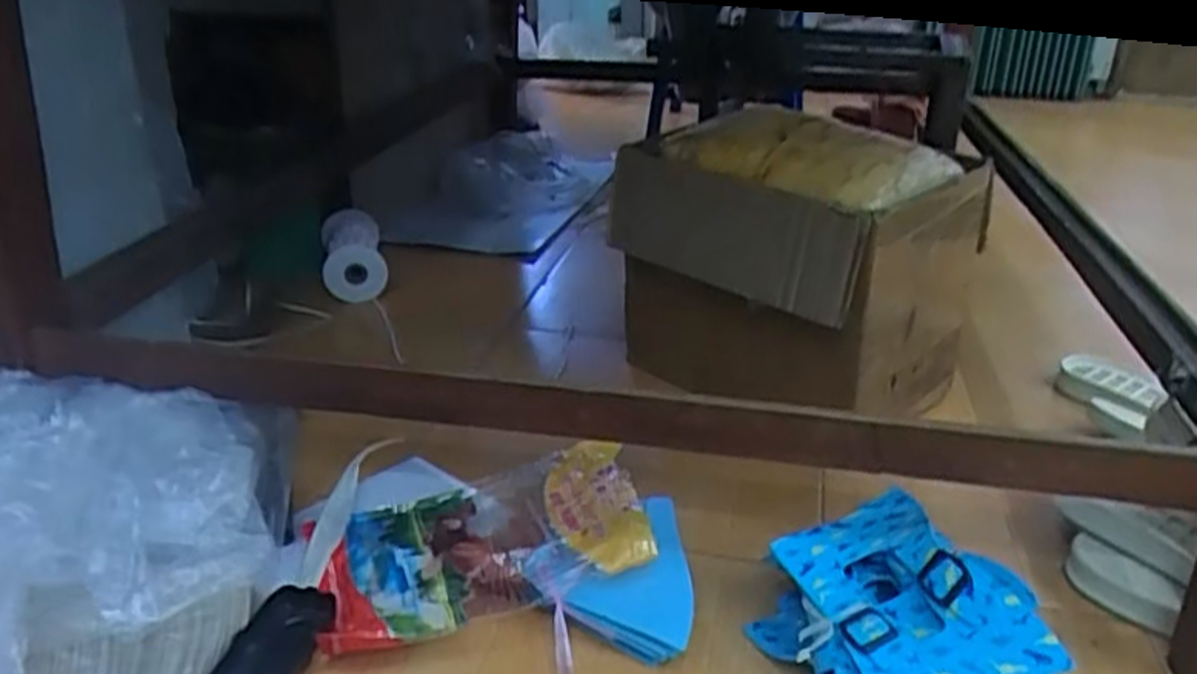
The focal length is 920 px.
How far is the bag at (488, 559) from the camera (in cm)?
74.6
